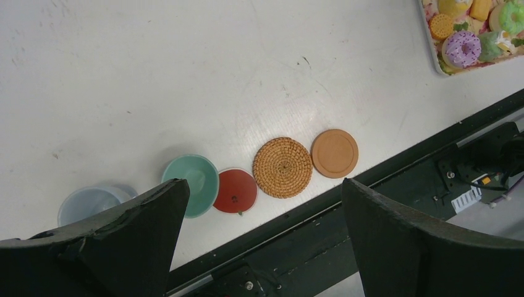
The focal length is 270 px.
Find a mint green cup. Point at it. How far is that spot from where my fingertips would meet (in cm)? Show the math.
Where the fingertips would meet: pixel (263, 184), depth ≈ 14.9 cm
Mint green cup: pixel (190, 167), depth ≈ 44.5 cm
Ahead = object depth − fingertip depth = 44.5 − 14.9 = 29.6 cm
Right of the fingertips ≈ -12.4 cm
Down from the fingertips ≈ 0.8 cm
Distance = √(ahead² + right² + down²) = √(29.6² + (-12.4)² + 0.8²) = 32.1 cm
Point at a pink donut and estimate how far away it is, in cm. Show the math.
Position in the image: (461, 46)
Edge pixels: (442, 49), (481, 49)
Apparent size = 481 − 442 = 39 px
True size ≈ 7.0 cm
Distance = focal length × true size ÷ apparent size = 270 × 7.0 ÷ 39 = 48.5 cm
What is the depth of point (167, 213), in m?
0.120
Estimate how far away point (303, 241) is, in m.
0.495
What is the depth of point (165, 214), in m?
0.119
